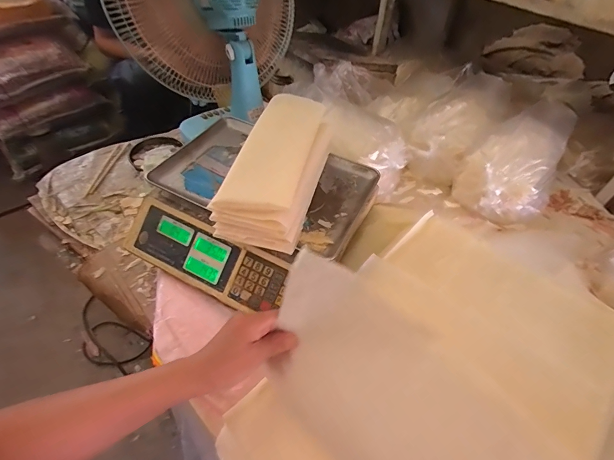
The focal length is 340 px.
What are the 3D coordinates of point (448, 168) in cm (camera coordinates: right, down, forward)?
(30.7, -13.3, 73.8)

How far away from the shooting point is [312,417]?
366mm

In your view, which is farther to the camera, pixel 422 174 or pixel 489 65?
pixel 489 65

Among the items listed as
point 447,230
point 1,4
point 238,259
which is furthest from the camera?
point 1,4

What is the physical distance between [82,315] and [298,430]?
99.3 centimetres

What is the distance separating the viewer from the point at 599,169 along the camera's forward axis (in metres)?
0.798

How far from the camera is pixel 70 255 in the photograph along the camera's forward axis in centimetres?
74.1

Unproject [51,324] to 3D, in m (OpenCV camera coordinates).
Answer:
(-0.794, 0.294, 1.062)

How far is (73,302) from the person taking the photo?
1.088 meters

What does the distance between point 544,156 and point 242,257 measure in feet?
1.927

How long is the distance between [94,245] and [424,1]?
54.60 inches

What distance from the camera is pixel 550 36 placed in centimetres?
170.7

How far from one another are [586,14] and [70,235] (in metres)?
1.089

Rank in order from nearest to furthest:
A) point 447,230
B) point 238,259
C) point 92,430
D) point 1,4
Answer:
1. point 92,430
2. point 238,259
3. point 447,230
4. point 1,4

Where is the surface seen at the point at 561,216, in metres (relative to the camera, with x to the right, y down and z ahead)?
(0.534, -0.027, 0.708)

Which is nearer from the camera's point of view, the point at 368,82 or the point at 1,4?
the point at 368,82

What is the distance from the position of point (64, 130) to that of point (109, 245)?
1.175 metres

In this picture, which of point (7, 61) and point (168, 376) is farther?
point (7, 61)

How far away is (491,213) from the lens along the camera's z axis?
0.685 metres

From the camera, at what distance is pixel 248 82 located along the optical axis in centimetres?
79.3

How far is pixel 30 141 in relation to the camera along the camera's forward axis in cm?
134.3

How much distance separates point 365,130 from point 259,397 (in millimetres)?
504

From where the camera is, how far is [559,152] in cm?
66.5
